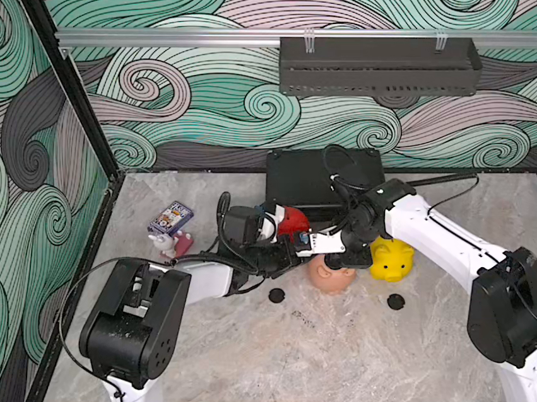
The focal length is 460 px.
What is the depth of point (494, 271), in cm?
55.7
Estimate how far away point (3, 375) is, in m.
0.84
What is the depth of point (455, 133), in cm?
120.1
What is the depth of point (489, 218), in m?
1.14
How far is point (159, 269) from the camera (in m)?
0.58
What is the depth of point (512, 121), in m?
1.17
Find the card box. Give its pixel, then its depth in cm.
(170, 220), 110.5 cm
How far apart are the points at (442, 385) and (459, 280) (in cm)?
36.1
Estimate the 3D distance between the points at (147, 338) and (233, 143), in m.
0.80
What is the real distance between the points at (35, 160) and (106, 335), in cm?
59.5
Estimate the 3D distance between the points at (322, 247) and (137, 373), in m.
0.41
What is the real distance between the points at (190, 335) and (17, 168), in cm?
46.8
